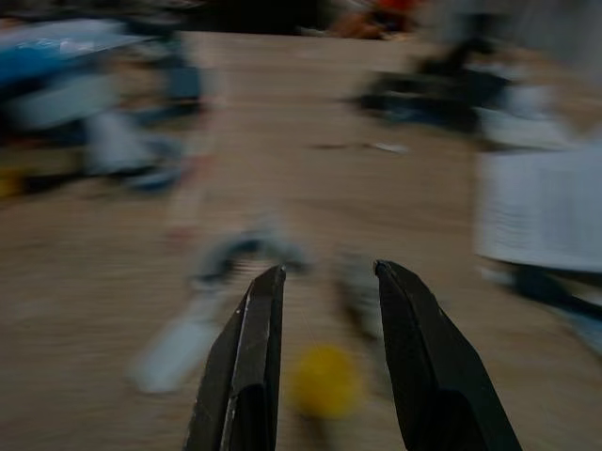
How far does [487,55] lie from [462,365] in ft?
1.246

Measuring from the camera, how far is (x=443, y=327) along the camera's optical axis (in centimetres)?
8.0

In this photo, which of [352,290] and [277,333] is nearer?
[277,333]

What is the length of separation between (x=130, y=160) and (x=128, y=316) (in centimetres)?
12.7

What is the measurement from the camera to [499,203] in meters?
0.280

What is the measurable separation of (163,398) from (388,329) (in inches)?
4.56

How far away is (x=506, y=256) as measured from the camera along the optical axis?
241 millimetres

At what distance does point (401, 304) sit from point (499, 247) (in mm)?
190

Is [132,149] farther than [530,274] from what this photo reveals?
Yes

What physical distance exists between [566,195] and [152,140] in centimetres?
30.1

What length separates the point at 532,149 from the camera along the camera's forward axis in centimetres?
29.6

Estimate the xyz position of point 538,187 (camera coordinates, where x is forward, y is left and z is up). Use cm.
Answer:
(26.7, -16.4, 2.6)

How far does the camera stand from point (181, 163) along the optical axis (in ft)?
0.973

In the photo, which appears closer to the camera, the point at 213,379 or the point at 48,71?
the point at 213,379

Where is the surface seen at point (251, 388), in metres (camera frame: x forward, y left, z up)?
(0.067, 0.008, -0.028)

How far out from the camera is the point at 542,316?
20.8 cm

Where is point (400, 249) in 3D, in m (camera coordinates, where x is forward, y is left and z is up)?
(0.242, -0.062, -0.016)

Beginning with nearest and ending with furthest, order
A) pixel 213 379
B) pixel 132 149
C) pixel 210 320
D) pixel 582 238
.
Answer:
pixel 213 379 → pixel 210 320 → pixel 582 238 → pixel 132 149

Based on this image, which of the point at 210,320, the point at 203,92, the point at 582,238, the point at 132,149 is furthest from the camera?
the point at 203,92

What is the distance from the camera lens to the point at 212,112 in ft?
1.260

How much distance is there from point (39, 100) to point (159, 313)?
0.212 meters

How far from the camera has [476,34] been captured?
36.1cm

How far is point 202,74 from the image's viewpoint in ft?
1.181
